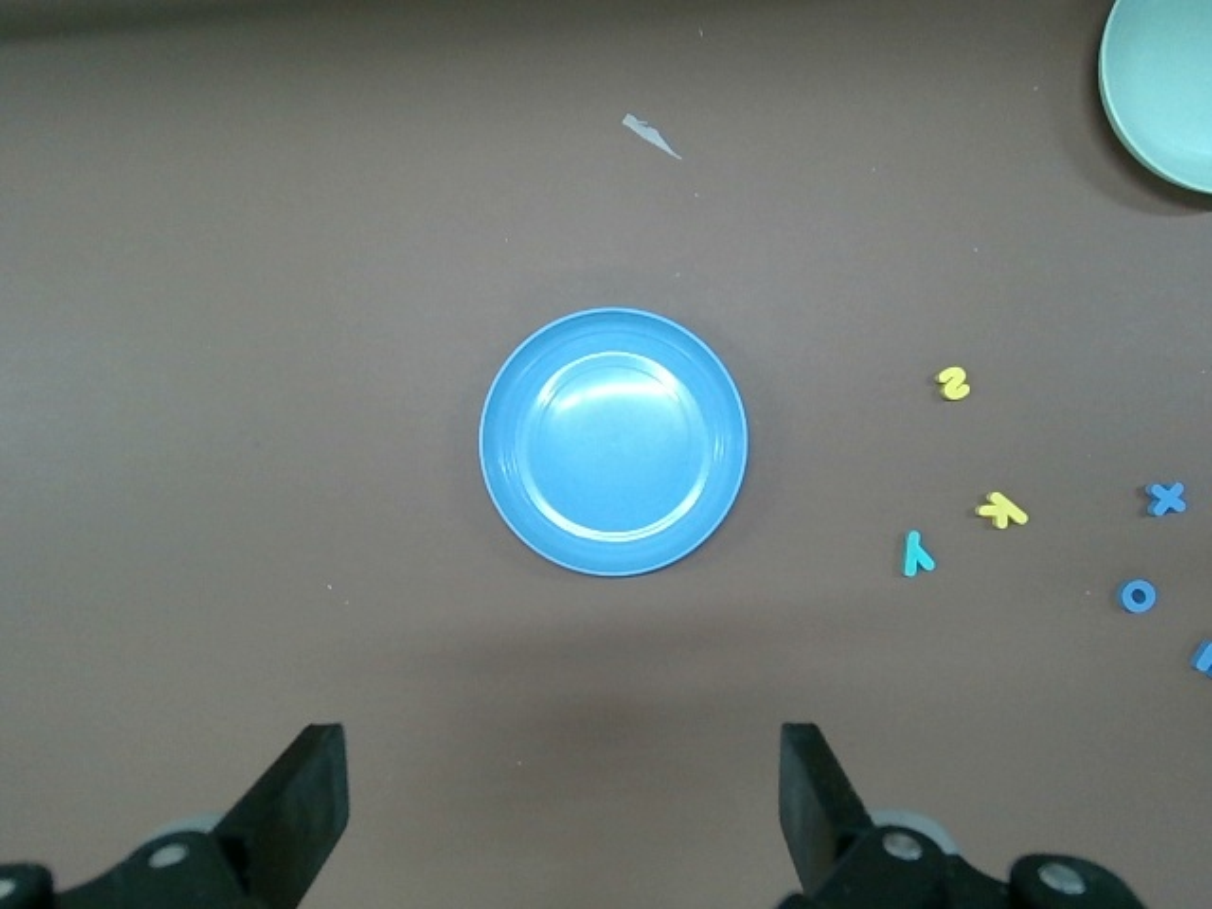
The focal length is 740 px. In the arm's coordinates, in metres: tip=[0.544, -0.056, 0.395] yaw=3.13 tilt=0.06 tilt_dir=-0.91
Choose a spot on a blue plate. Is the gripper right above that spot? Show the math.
Blue plate: at (612, 425)
Going straight down, the gripper lands at: (620, 525)
Offset right in the picture ~ -0.005 m
Offset up in the picture ~ 0.076 m
Picture right, in the arm's axes = (cos(yaw), sin(yaw)) = (cos(3.13), sin(3.13)) = (-1.000, 0.012)
Picture up, in the arm's axes = (-sin(yaw), cos(yaw)) = (-0.012, -1.000)
Move = offset right * picture right + offset up * picture up = -0.005 * (-1.000, 0.012) + 0.076 * (-0.012, -1.000) = (0.004, -0.076) m
Goal = tip + move = (0.544, -0.056) + (0.004, -0.076) = (0.548, -0.132) m
Distance to move = sqrt(0.004**2 + (-0.076)**2) = 0.076 m
Lined up (within 0.02 m)? 0.076 >= 0.02, so no
